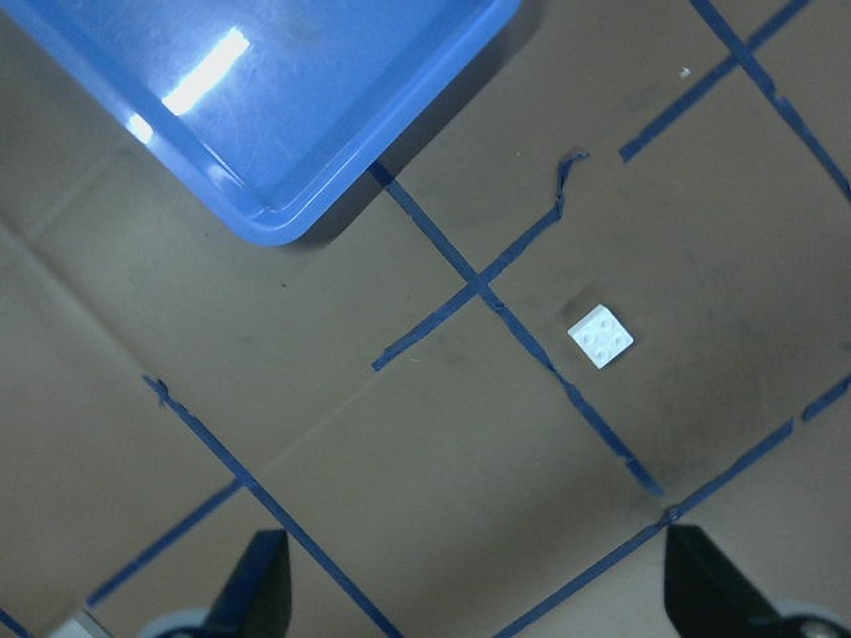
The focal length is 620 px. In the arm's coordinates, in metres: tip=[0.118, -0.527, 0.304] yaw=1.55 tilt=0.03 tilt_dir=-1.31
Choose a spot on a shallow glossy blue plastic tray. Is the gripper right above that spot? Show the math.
Shallow glossy blue plastic tray: at (267, 100)
Going straight down, the gripper lands at: (455, 347)
Offset right in the picture ≈ -0.130 m
Offset up in the picture ≈ 0.183 m
Picture right, in the arm's axes = (cos(yaw), sin(yaw)) = (cos(1.55), sin(1.55)) = (0.021, 1.000)
Picture up, in the arm's axes = (-sin(yaw), cos(yaw)) = (-1.000, 0.021)
Move = offset right × picture right + offset up × picture up = -0.130 × (0.021, 1.000) + 0.183 × (-1.000, 0.021) = (-0.186, -0.126) m
Target = tip + move = (0.118, -0.527) + (-0.186, -0.126) = (-0.068, -0.653) m
Distance to move = √((-0.186)² + (-0.126)²) = 0.225 m
Lined up (within 0.02 m)? 0.225 ≥ 0.02, so no
